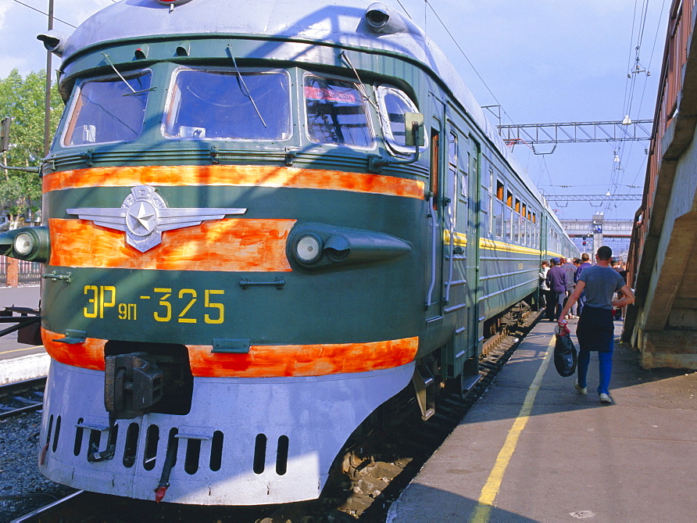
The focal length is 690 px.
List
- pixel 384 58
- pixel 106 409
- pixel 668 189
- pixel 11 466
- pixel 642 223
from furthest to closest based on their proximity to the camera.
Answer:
pixel 642 223 > pixel 668 189 > pixel 11 466 > pixel 384 58 > pixel 106 409

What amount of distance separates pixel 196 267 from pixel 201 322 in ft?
1.11

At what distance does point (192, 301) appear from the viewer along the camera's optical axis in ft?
14.0

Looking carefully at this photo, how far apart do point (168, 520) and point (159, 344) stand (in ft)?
4.03

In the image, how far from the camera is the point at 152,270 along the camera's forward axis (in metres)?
4.31

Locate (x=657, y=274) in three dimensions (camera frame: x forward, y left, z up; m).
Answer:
(7.95, -3.54, -0.14)

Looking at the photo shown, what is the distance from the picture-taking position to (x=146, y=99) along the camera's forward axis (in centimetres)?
460

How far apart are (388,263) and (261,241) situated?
0.90 meters

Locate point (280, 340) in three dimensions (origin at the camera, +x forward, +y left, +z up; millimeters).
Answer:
(4249, 420, -484)

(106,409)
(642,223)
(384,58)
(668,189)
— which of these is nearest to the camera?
(106,409)

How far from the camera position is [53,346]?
472 cm

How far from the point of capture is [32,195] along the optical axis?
147 ft

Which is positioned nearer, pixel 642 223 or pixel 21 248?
pixel 21 248

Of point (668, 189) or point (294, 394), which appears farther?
point (668, 189)

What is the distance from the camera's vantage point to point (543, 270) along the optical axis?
1815cm

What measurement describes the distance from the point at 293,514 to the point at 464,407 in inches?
155

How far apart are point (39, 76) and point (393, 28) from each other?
154 feet

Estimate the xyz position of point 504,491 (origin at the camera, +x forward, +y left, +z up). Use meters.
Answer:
(4.56, -1.03, -1.51)

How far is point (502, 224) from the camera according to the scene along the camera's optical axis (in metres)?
9.66

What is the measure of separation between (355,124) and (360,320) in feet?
4.34

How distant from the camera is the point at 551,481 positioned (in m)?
4.77

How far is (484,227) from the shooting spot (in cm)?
777

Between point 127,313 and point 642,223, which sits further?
point 642,223
